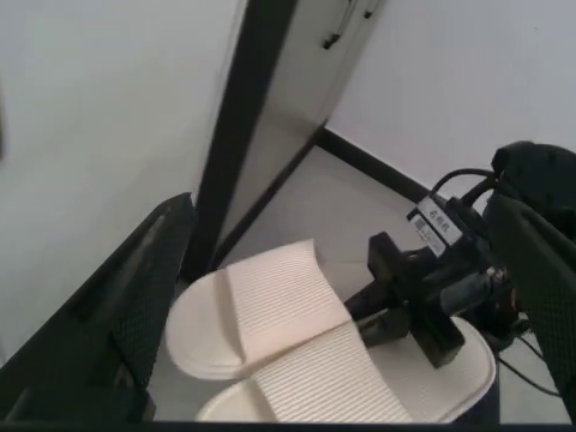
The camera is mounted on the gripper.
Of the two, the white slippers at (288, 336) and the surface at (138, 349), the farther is the white slippers at (288, 336).
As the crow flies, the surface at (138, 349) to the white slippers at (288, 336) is 19 centimetres.
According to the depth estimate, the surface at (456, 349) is 26 centimetres from the camera.
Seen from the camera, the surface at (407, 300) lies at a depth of 28 centimetres.
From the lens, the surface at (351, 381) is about 25 centimetres away.
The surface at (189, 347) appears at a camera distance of 27 centimetres.
